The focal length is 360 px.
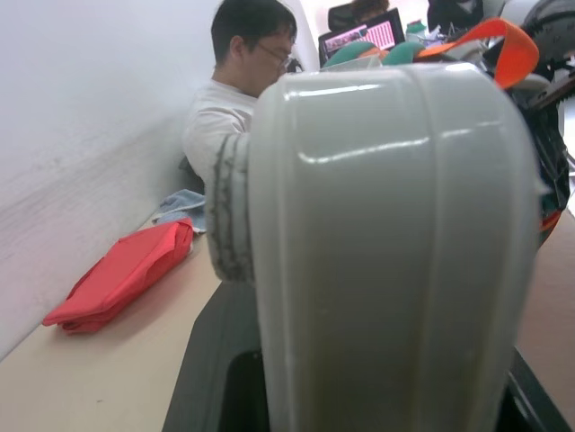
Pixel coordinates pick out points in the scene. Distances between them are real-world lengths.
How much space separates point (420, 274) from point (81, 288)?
596mm

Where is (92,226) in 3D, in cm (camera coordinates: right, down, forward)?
(-38.8, 1.8, 70.3)

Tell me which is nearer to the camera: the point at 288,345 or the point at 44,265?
the point at 288,345

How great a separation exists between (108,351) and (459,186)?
50.8 cm

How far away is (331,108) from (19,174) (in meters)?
0.703

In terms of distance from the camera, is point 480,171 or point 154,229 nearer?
point 480,171

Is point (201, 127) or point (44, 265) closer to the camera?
point (44, 265)

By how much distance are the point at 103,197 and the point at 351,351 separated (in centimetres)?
78.0

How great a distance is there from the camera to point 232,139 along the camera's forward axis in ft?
0.202

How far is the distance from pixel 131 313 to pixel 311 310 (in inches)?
20.75

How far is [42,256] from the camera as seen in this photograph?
61.2cm

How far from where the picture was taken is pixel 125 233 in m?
0.773

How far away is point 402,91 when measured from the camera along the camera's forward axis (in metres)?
0.062

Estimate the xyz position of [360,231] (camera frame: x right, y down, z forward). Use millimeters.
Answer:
(11, 2, 56)

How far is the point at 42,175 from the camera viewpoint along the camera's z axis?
62.5 cm

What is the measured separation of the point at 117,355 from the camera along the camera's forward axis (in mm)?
440

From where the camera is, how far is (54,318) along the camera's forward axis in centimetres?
51.4

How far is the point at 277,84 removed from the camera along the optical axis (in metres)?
0.066

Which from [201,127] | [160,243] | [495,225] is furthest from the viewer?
[201,127]

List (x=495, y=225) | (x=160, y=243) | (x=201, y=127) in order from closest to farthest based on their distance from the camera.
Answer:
(x=495, y=225) < (x=160, y=243) < (x=201, y=127)

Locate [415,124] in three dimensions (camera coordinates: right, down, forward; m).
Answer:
(0.021, -0.015, 0.058)

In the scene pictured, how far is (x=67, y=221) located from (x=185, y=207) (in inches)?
8.53

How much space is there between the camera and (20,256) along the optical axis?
1.907 ft
